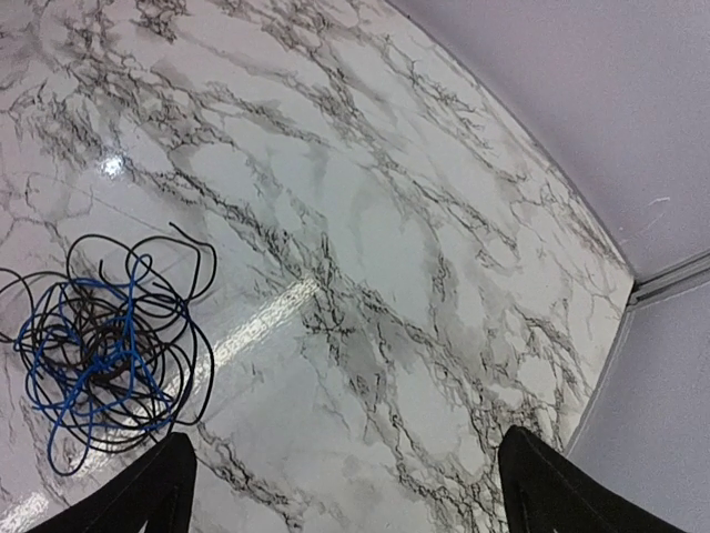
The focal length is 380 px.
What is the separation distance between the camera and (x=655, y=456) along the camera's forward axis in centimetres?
24.3

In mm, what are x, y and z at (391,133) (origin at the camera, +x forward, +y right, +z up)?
(356, 44, 126)

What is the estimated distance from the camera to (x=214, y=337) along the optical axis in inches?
9.34

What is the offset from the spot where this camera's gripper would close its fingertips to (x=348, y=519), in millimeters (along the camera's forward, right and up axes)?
(126, 1, -120)

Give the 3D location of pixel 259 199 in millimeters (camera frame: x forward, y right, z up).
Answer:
(284, -66, 49)

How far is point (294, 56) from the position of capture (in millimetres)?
357

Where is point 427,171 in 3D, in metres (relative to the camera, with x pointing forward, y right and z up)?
(0.353, 0.078, 0.088)

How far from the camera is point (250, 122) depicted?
0.308 meters

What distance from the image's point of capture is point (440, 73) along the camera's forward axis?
0.429 m

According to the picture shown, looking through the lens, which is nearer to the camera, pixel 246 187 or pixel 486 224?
pixel 246 187

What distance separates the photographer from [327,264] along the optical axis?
283 mm

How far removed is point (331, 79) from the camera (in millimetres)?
360

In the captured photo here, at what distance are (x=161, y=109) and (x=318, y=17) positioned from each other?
0.782 feet

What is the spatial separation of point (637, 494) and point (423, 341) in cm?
25.1

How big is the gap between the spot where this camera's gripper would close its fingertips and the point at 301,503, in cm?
16.2

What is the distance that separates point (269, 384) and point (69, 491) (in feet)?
0.512

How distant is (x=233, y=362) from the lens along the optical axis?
0.773ft

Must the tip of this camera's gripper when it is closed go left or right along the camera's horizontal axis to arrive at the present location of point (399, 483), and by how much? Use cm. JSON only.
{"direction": "right", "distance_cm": 3.7}

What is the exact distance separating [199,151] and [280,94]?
0.100 meters

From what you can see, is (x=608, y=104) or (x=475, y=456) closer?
(x=475, y=456)

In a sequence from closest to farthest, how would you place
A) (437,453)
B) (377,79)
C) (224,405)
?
1. (224,405)
2. (437,453)
3. (377,79)

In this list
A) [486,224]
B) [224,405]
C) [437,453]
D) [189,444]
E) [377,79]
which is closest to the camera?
[189,444]

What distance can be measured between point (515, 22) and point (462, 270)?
341 mm

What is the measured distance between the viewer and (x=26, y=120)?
236mm

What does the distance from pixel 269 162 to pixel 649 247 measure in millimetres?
512

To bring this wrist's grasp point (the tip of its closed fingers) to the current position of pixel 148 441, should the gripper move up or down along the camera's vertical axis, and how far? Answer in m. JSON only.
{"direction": "down", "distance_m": 0.058}

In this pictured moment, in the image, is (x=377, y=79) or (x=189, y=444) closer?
(x=189, y=444)
